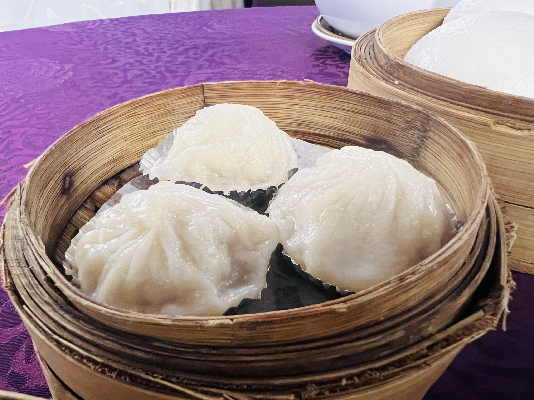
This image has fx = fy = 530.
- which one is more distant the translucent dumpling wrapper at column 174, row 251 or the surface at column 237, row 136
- the surface at column 237, row 136
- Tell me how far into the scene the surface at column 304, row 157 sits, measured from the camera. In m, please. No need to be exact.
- about 0.22 meters
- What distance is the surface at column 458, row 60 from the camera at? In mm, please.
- about 210 millimeters
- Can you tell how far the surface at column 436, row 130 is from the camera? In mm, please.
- about 176 millimeters
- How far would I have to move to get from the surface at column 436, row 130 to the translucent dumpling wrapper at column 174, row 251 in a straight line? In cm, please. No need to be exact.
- about 9 centimeters
